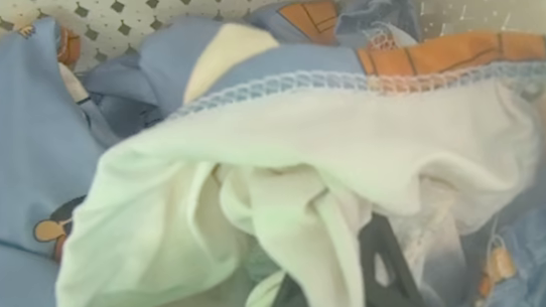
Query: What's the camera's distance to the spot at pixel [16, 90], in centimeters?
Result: I'd estimate 16 cm.
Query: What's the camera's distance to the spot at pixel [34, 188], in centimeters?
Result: I'd estimate 15 cm.
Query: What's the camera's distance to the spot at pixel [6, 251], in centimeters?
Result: I'd estimate 15 cm.
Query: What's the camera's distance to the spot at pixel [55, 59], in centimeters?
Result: I'd estimate 16 cm.
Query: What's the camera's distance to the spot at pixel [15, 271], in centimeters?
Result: I'd estimate 15 cm.
